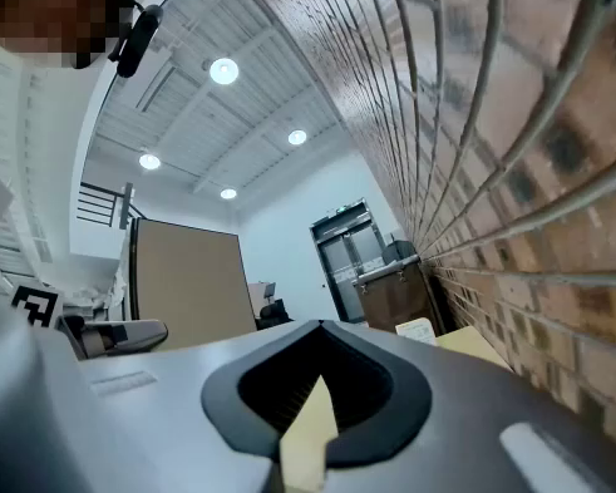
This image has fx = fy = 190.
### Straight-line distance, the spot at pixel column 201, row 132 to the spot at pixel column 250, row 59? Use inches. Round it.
88

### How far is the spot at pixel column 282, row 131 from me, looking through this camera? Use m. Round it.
4.97

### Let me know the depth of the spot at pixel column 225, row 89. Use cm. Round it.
334

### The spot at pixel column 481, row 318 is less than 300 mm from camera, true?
no

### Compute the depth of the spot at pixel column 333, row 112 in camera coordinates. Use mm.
4309

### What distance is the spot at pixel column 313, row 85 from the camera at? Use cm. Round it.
389

